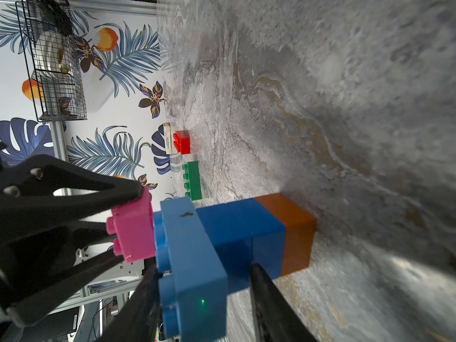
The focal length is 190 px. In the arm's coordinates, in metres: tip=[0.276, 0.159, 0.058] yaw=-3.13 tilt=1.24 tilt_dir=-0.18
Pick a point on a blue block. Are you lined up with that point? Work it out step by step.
Blue block: at (238, 234)
Going straight down, the gripper lands at: (301, 249)
Offset right in the image ≈ 0.003 m
Offset up in the image ≈ 0.022 m
Image right, in the arm's axes = (cos(yaw), sin(yaw)) = (cos(-3.13), sin(-3.13)) = (-1.000, -0.012)
Image up, in the arm's axes = (-sin(yaw), cos(yaw)) = (0.012, -1.000)
Move = offset right × image right + offset up × image up = 0.003 × (-1.000, -0.012) + 0.022 × (0.012, -1.000) = (-0.003, -0.022) m
Goal = tip + move = (0.276, 0.159) + (-0.003, -0.022) = (0.273, 0.137) m
Length of the move = √((-0.003)² + (-0.022)²) = 0.022 m
Lined up (within 0.02 m)? 0.022 ≥ 0.02, so no
